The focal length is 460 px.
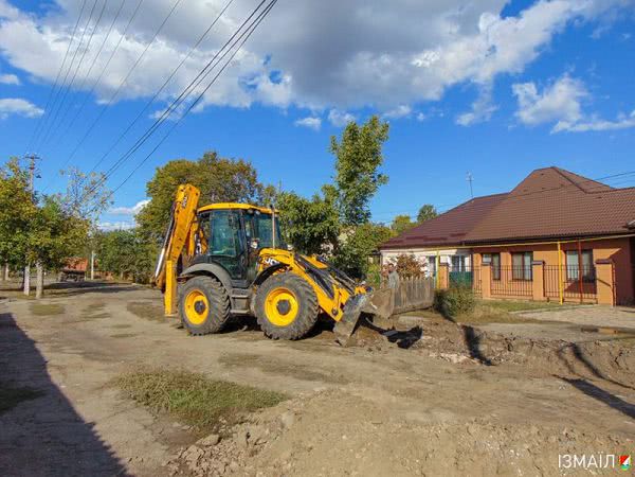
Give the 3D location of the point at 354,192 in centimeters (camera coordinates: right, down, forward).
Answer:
(135, -170, 1700)

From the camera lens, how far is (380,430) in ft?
13.8

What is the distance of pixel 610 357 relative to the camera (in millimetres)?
7559

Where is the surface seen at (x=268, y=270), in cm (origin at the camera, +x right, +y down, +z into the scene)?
(-108, 71, 1008)

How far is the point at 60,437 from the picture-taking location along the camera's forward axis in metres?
4.68

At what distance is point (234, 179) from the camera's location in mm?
35250

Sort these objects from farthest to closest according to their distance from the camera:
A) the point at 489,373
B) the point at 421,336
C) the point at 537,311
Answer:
the point at 537,311, the point at 421,336, the point at 489,373

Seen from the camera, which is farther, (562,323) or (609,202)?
(609,202)

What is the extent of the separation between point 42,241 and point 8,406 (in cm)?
2085

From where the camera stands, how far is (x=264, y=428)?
15.0 ft

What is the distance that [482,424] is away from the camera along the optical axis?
430 cm

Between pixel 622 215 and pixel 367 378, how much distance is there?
1646cm

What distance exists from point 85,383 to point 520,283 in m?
19.0

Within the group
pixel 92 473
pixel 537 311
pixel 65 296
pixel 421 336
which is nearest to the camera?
pixel 92 473

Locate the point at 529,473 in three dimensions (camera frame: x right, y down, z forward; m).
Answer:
(1.61, 1.78, 3.50)

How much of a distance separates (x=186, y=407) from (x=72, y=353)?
4.62 meters

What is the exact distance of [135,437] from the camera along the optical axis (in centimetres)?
466

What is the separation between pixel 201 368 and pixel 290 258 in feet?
10.2

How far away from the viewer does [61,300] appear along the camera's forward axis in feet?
71.8

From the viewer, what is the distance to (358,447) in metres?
3.96

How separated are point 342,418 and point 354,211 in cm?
1323

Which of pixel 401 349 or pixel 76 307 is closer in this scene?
pixel 401 349
